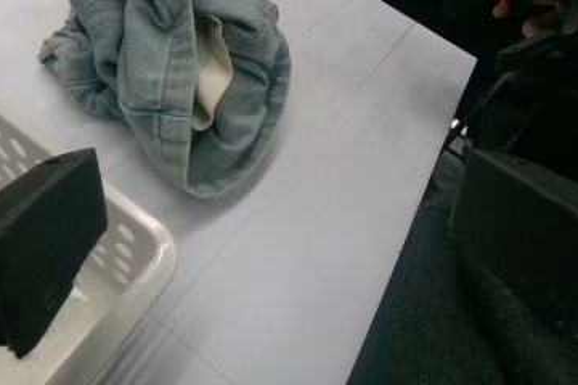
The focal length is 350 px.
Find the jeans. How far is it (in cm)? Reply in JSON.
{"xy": [182, 89], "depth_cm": 19.3}
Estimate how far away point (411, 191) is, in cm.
31.6
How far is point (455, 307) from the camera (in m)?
0.246
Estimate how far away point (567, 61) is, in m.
0.338
